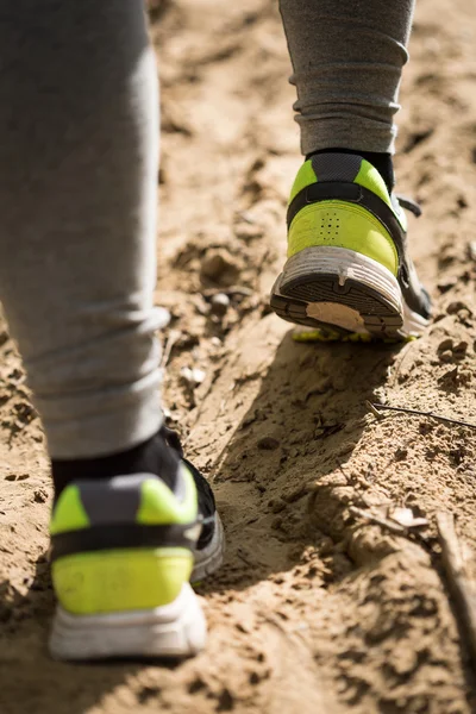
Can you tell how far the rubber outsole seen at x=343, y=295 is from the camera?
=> 75.7 centimeters
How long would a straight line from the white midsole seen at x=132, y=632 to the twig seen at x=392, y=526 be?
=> 16.3 centimeters
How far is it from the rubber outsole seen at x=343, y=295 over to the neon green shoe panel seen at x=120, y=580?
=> 26.6 centimeters
